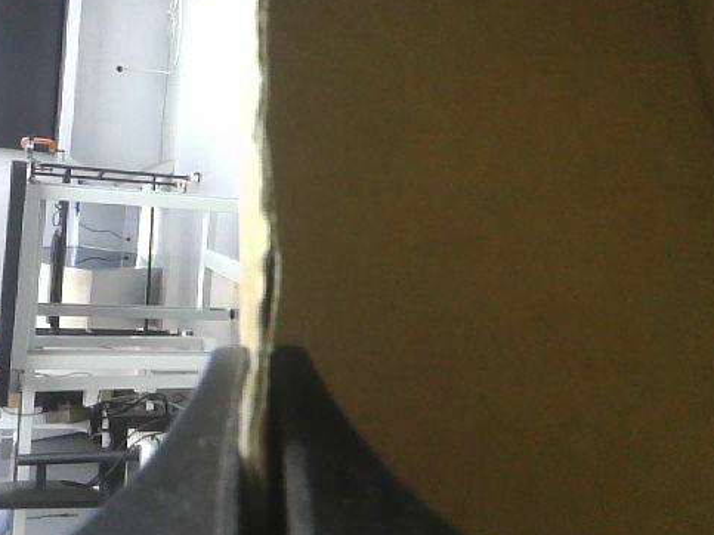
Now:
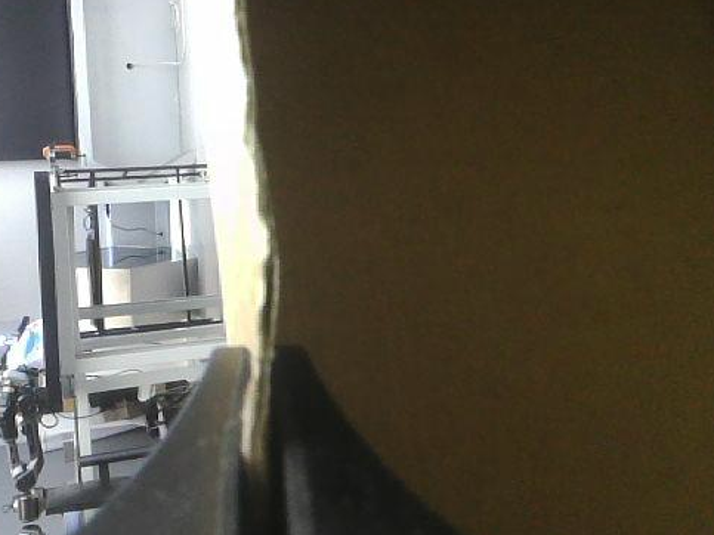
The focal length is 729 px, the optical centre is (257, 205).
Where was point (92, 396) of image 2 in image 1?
[37, 395]
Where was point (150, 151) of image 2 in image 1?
[128, 156]
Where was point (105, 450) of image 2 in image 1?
[45, 450]
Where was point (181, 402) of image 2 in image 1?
[129, 411]
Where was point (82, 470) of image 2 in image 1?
[18, 469]
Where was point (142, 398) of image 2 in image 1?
[87, 403]
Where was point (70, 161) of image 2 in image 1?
[47, 155]
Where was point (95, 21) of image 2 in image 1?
[91, 20]
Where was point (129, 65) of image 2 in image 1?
[119, 68]
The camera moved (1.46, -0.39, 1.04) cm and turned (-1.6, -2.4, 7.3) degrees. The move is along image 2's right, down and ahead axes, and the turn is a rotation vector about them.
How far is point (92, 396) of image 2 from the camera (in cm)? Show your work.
Same point in image 1: (37, 395)
Lens distortion: small
With the camera's turn undone = (37, 395) rotated by (1.6, 2.4, -7.3) degrees = (95, 395)
Disparity in x = 95 − 92 = 3 px, too small to triangulate
Estimated depth ≈ 274.5 cm
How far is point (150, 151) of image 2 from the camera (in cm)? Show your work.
Same point in image 1: (128, 156)
Lens distortion: small
With the camera's turn undone = (128, 156) rotated by (1.6, 2.4, -7.3) degrees = (153, 151)
Disparity in x = 153 − 150 = 3 px, too small to triangulate
Estimated depth ≈ 423.7 cm
